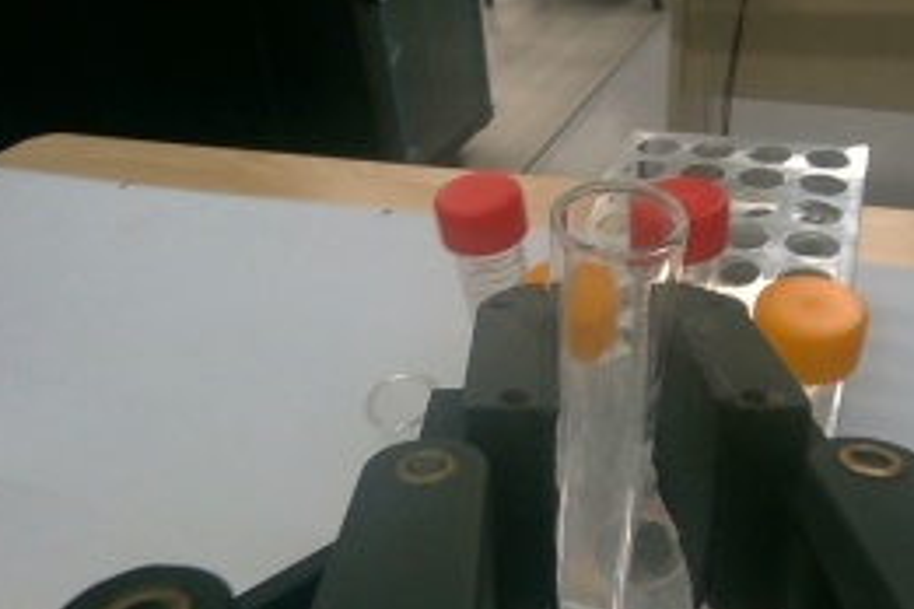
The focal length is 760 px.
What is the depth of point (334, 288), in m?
0.394
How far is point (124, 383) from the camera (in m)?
0.343
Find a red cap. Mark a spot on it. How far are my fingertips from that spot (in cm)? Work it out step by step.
Where the fingertips would meet: pixel (609, 401), depth ≈ 11.2 cm
Red cap: pixel (481, 201), depth ≈ 17.3 cm
Ahead = object depth − fingertip depth = 17.3 − 11.2 = 6.1 cm
Right of the fingertips ≈ -2.4 cm
Down from the fingertips ≈ -4.2 cm
Total distance = √(ahead² + right² + down²) = √(6.1² + (-2.4)² + (-4.2)²) = 7.8 cm
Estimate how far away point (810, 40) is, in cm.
135.0
